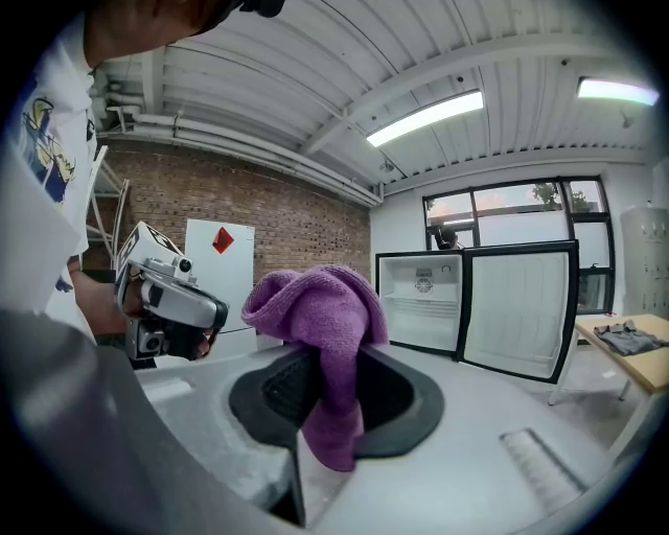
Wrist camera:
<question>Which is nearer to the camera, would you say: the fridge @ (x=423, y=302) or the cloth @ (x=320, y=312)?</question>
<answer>The cloth</answer>
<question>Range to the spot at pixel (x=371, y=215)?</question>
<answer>Approximately 323cm</answer>
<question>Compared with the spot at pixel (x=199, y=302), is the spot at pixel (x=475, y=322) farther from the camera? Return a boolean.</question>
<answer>True</answer>
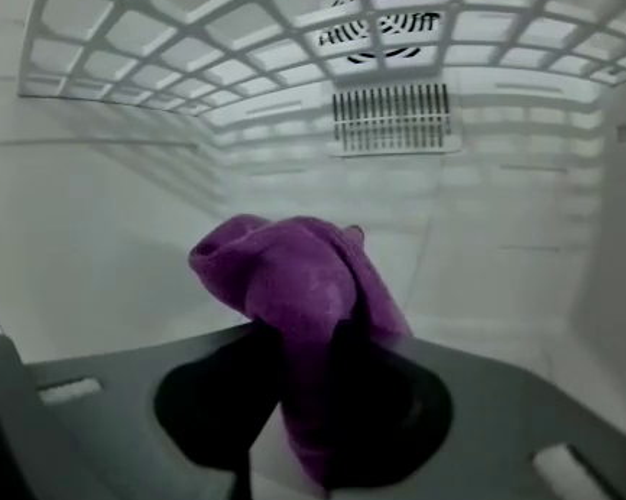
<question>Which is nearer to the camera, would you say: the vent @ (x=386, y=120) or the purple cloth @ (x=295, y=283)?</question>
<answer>The purple cloth</answer>
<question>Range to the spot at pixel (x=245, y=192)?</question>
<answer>Approximately 20cm</answer>
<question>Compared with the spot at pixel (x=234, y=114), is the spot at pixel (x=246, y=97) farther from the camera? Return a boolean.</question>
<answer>False</answer>
